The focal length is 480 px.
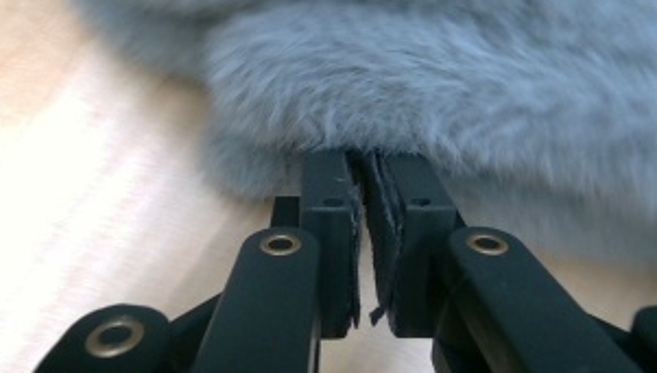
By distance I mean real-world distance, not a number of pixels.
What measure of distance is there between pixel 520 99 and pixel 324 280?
0.052 metres

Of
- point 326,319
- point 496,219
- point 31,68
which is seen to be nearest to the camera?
point 326,319

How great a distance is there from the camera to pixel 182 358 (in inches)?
2.49

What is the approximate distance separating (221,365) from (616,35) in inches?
3.74

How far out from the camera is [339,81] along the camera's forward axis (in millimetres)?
97

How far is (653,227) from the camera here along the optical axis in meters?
0.099

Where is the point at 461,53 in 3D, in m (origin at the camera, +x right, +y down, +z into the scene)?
(0.027, -0.027, 0.097)

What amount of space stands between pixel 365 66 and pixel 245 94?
25mm

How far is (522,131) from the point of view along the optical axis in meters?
0.093

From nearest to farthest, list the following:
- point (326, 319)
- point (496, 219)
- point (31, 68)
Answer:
point (326, 319), point (496, 219), point (31, 68)

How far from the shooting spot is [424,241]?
8.1 cm

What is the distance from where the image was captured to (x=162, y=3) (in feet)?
0.346

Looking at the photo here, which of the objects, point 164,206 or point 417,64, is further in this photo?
point 164,206

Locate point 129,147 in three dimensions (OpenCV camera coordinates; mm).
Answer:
(-51, -10, 122)

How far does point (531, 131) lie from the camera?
93mm

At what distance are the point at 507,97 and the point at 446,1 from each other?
0.95 inches

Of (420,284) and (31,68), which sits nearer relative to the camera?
(420,284)

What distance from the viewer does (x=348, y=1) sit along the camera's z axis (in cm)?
10.1

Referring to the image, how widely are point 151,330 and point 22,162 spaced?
0.082 metres

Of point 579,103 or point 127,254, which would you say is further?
point 127,254

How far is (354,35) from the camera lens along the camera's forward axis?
3.89 inches

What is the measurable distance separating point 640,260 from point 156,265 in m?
0.114

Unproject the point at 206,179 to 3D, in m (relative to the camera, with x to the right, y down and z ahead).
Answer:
(-0.031, -0.002, 0.121)
